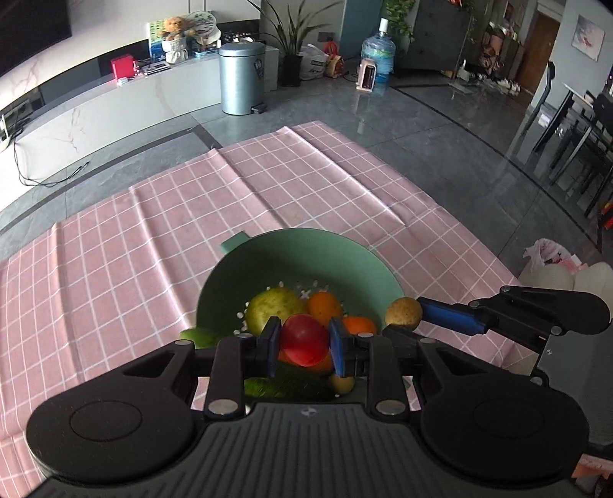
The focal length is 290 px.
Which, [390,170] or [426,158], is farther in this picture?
[426,158]

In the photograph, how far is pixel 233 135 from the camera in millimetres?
1262

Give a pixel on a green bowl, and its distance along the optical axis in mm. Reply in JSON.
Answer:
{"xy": [307, 249], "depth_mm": 312}

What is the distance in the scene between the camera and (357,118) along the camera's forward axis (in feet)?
4.905

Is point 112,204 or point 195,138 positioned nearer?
point 112,204

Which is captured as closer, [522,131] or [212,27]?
[212,27]

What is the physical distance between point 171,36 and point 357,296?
166.0cm

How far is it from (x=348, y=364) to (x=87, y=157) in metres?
1.659

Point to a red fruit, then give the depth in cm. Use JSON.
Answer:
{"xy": [305, 339], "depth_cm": 13.6}

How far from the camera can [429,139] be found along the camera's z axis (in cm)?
145.9

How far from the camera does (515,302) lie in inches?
5.67

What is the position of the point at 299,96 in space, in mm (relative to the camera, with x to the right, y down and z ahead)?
(-51, -1014, 1616)

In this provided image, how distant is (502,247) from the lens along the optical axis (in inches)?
39.41

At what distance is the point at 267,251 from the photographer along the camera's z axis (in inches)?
11.80

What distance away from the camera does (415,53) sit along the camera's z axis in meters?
2.005

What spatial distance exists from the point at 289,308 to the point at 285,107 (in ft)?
5.050

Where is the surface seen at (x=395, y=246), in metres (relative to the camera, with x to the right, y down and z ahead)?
(0.126, -0.014, 0.399)

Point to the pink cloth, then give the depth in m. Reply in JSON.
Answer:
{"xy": [115, 268], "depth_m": 0.332}

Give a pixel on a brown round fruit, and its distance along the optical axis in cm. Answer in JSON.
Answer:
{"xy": [402, 312], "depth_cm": 17.2}

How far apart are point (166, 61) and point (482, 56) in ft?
14.213

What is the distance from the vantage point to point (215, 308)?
0.262m

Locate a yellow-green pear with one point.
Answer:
[274,308]
